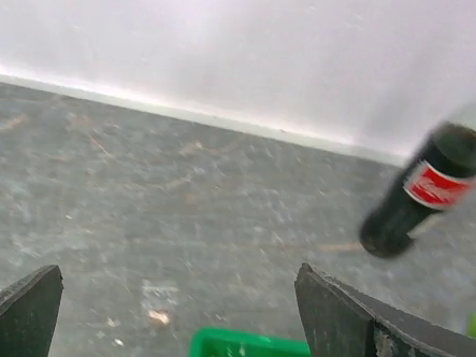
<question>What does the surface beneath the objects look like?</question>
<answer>It is a grey, mottled surface with lighter marks, bordered by a pale wall.</answer>
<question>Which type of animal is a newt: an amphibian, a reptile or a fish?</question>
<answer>An amphibian</answer>
<question>How far sideways must you move the gripper to be aligned with the bottle @ x=427, y=186, in centimetres?</question>
<answer>24.5 centimeters right</answer>
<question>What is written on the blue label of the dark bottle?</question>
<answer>The label on the dark bottle is red rather than blue, and its white lettering is too blurry to read with certainty.</answer>
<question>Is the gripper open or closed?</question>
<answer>The gripper is open, with its two dark fingers apart.</answer>
